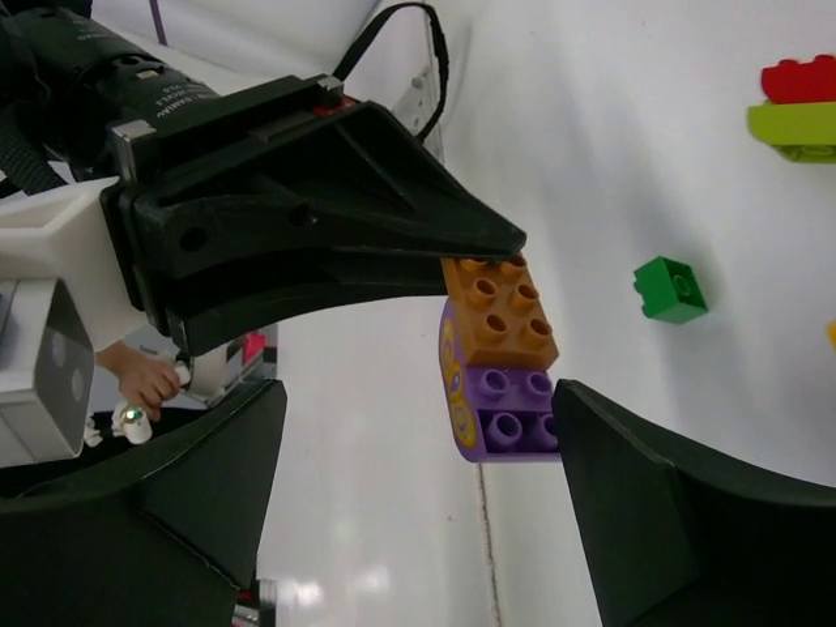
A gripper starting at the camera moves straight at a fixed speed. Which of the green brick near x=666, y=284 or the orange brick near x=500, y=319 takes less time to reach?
the orange brick

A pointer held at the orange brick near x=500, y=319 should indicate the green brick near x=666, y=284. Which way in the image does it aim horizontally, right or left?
right

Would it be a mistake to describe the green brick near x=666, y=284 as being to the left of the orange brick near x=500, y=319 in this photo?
yes

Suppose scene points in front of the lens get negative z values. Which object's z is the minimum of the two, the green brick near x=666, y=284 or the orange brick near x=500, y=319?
the green brick

